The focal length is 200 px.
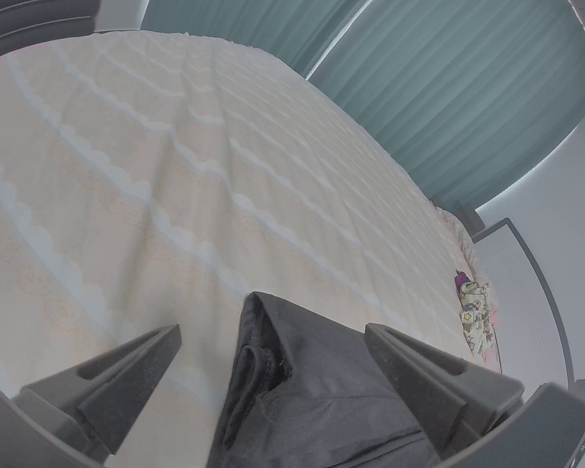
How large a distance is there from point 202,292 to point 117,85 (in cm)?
26.7

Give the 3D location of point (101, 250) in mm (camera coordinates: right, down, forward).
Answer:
(-117, 11, 91)

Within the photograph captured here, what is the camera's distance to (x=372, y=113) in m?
1.266

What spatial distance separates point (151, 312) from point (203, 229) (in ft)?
0.234

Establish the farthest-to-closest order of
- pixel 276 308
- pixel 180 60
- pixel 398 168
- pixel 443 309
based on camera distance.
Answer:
pixel 398 168
pixel 443 309
pixel 180 60
pixel 276 308

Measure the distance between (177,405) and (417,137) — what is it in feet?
5.808

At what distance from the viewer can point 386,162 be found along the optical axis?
2.785 feet

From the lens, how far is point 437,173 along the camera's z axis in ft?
4.705

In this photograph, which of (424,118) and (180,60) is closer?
(180,60)

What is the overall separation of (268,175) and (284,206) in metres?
0.046

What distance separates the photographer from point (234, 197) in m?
0.183

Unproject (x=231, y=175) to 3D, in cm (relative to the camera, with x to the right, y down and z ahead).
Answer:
(-6.2, -6.1, 19.6)

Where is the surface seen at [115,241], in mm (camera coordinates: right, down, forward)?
(-112, 6, 99)

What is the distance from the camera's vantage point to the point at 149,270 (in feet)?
0.352

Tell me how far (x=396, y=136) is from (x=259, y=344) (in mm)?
1655

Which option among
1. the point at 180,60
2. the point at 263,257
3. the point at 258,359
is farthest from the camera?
the point at 180,60

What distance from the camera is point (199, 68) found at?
0.949 feet

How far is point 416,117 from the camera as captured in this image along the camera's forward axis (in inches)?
47.13

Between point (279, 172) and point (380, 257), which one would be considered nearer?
point (279, 172)

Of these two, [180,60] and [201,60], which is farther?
[201,60]

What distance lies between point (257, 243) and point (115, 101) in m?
0.223

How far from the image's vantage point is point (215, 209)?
0.526ft

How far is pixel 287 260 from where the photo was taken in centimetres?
18.5
